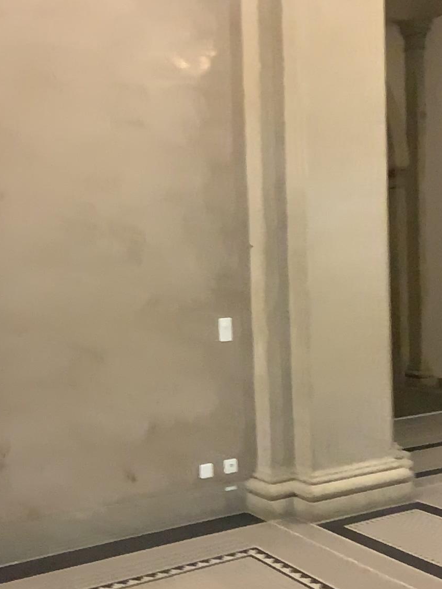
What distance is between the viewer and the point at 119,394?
15.7 ft

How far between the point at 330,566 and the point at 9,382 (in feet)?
6.34

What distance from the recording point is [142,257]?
4.83 meters

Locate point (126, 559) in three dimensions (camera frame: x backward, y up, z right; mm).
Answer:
(-4382, -1410, -501)

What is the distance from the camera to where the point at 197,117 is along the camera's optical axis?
496cm

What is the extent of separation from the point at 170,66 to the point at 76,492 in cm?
252

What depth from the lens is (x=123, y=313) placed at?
4781 mm

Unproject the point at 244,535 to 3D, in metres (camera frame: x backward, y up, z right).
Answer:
(-4.69, -1.37, 0.13)

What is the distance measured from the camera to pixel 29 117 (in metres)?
4.47

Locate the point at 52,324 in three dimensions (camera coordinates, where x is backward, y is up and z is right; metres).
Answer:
(-4.57, -0.17, -0.93)

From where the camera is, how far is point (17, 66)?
443 centimetres

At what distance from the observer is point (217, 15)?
500cm

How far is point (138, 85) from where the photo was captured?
15.7 feet

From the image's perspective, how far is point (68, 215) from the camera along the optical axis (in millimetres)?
4600
